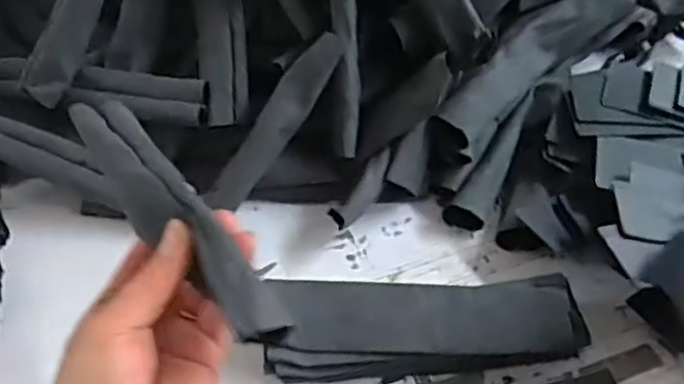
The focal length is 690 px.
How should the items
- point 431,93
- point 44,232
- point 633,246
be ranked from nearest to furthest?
1. point 633,246
2. point 431,93
3. point 44,232

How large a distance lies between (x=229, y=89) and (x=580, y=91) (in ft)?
0.839

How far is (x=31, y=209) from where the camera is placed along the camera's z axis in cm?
53.5

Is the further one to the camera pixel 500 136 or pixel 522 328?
pixel 500 136

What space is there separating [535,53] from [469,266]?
0.547 feet

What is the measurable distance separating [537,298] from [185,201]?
0.725ft

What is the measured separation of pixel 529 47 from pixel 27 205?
40.2cm

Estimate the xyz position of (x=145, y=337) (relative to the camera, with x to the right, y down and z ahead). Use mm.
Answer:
(-88, 65, 310)

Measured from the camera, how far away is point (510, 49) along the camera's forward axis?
502mm

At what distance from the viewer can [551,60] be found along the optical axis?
0.524m

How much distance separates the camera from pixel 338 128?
1.608ft

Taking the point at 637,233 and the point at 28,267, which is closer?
the point at 637,233

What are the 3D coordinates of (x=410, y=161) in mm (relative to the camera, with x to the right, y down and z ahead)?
(49, -22, 493)

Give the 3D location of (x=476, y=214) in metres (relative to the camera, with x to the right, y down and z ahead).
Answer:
(0.094, 0.016, 0.484)

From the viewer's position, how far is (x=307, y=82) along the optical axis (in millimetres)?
479

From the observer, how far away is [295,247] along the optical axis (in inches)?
19.64

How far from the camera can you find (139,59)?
1.730 feet

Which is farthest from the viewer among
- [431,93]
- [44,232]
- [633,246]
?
[44,232]

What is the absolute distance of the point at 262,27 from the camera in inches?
20.06

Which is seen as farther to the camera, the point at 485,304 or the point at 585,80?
the point at 585,80

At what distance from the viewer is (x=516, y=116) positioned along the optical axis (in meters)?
0.515

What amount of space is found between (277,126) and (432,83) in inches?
4.38

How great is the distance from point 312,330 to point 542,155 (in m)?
0.211
